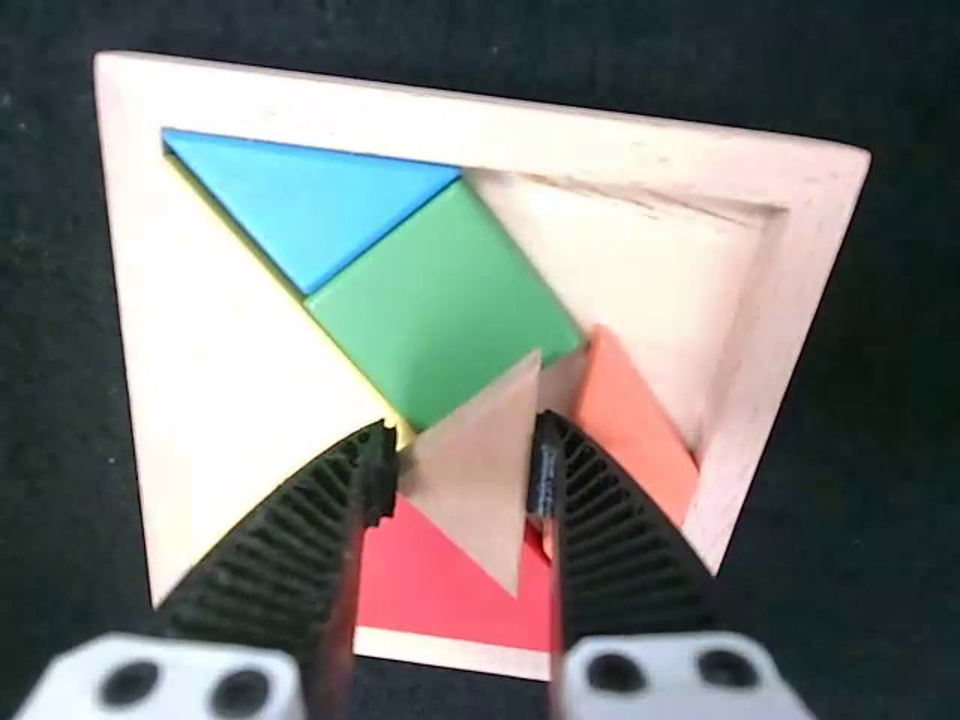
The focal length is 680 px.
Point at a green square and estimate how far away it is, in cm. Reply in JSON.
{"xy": [443, 308], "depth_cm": 12.1}
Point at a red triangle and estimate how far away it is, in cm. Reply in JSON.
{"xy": [428, 576], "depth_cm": 14.7}
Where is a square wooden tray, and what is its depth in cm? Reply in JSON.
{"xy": [480, 126], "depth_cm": 11.0}
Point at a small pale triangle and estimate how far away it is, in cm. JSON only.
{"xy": [477, 486], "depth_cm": 11.8}
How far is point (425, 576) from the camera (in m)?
0.147
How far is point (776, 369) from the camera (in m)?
0.124
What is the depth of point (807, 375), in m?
0.132
